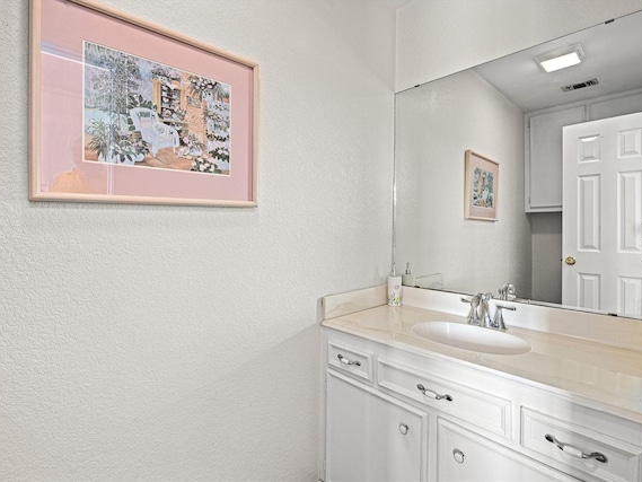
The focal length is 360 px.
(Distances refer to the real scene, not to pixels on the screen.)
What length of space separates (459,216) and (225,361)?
1.29 metres

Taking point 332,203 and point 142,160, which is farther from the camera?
point 332,203

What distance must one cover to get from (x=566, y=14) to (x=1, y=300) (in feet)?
7.04

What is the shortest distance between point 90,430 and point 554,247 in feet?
5.75

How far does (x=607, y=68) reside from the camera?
131 cm

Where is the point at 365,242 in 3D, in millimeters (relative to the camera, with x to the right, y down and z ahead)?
(232, 6, 1874)

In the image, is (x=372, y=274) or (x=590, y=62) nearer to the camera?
(x=590, y=62)

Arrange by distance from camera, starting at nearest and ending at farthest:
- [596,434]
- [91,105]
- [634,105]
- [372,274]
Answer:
[596,434]
[91,105]
[634,105]
[372,274]

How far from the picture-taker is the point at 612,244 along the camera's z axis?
1295mm

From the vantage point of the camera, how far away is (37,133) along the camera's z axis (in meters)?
0.96

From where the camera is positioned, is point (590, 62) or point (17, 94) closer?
point (17, 94)

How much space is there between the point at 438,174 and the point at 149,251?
1420 mm

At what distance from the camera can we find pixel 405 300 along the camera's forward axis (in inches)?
77.2

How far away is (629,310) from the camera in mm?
1253

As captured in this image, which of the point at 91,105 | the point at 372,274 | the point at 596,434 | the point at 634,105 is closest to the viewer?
the point at 596,434

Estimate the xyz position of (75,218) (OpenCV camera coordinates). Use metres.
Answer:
(-0.69, -0.06, 1.03)

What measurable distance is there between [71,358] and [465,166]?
174 cm

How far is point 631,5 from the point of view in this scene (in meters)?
1.27

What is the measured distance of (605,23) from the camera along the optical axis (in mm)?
1321

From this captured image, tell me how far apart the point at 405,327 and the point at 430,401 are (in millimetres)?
357

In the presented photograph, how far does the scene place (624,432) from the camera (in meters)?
0.83

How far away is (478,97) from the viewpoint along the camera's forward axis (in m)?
1.71

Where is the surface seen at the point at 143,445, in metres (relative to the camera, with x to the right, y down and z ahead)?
(-0.56, 0.65, 1.16)
